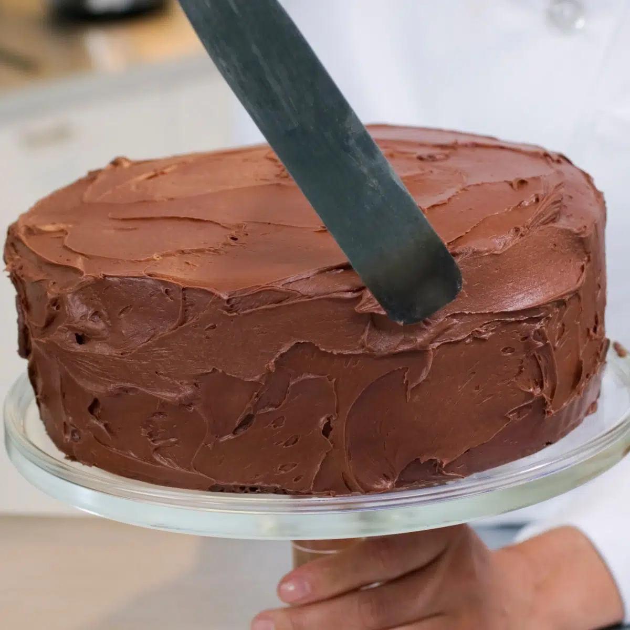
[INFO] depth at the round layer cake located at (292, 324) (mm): 467
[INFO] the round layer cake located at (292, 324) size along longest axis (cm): 22
